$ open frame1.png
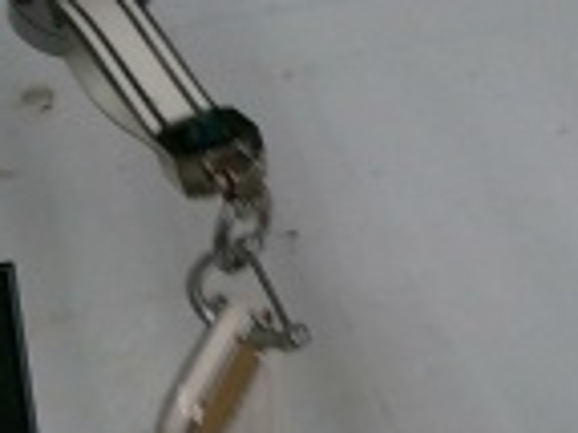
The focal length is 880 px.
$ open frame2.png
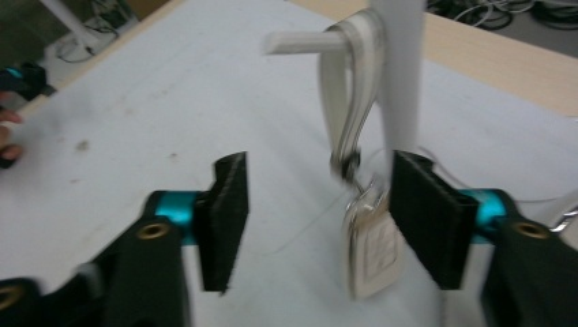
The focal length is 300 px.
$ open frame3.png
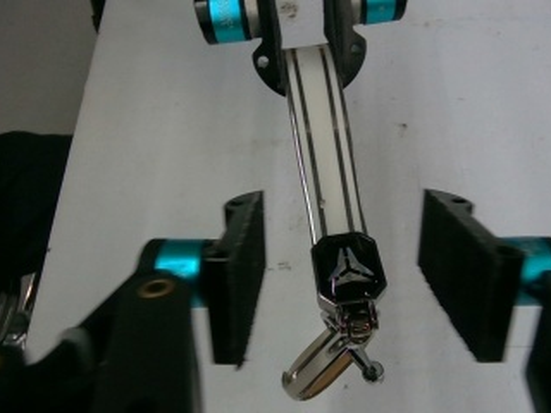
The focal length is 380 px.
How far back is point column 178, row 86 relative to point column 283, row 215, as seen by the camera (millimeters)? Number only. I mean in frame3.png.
48

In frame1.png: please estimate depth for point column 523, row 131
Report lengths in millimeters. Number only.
441

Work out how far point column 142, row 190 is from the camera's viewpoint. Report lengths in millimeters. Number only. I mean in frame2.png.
307

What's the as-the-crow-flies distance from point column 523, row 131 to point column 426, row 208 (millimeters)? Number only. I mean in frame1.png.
80

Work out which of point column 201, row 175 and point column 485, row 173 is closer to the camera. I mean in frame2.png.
point column 485, row 173

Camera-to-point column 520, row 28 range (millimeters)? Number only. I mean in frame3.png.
324

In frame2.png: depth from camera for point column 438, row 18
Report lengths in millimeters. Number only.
332

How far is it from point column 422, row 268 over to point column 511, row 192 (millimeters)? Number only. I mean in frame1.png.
68

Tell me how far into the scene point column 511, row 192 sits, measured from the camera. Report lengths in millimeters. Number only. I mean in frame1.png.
408

